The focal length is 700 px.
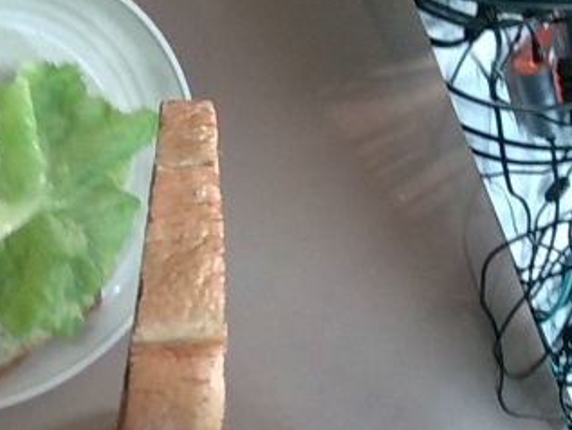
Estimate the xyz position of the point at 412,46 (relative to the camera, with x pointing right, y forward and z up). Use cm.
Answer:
(8.9, 51.5, 12.1)

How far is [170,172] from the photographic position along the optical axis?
6.56 inches

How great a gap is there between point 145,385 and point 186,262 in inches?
1.17

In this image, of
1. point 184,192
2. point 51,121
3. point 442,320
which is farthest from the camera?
point 442,320

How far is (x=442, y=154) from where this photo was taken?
0.604 metres

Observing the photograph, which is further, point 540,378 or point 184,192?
point 540,378

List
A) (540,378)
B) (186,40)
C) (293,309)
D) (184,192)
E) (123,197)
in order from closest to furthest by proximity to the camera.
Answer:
1. (184,192)
2. (123,197)
3. (186,40)
4. (293,309)
5. (540,378)

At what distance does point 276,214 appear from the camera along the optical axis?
46.6 cm

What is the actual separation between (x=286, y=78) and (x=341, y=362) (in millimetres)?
273

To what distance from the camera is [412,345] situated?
689 millimetres

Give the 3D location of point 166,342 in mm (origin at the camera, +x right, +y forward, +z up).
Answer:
(-22, 126, -23)

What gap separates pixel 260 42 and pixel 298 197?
11.7 cm

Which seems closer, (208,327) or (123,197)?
(208,327)

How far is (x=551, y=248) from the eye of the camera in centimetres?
83.9

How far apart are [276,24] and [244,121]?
0.192 ft

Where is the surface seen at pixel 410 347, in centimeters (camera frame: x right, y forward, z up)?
(11.8, 68.8, -12.8)

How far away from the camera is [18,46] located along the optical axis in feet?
0.931

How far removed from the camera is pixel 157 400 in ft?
0.394

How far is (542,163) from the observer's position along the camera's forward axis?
2.352ft

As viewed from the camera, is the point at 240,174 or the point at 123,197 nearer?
the point at 123,197

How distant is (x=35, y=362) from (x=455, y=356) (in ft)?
1.800

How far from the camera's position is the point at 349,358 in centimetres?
60.6
